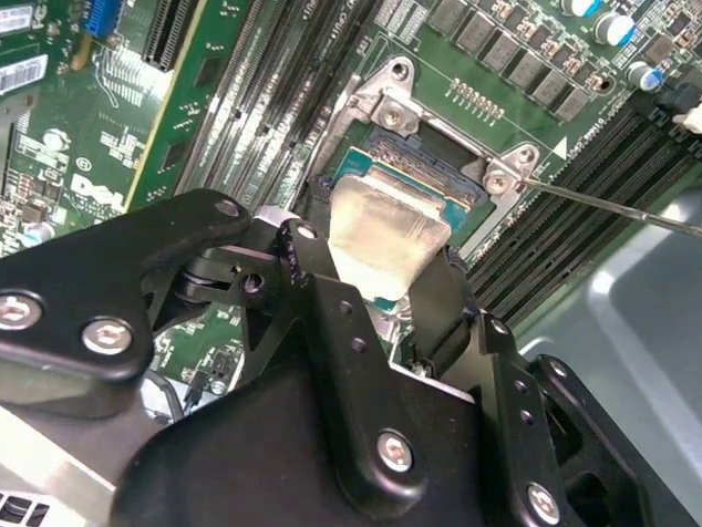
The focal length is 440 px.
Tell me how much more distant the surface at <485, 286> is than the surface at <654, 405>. 1.8 inches more distance.
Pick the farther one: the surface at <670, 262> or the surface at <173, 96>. The surface at <670, 262> is further away.
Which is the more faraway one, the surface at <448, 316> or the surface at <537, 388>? The surface at <448, 316> is farther.
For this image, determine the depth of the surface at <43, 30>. 4.2 inches.
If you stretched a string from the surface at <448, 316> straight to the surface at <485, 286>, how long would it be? I'd say 2.7 inches.
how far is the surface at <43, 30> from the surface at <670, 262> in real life Somewhere around 8.5 inches.
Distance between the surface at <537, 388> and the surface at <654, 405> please It's about 3.2 inches.
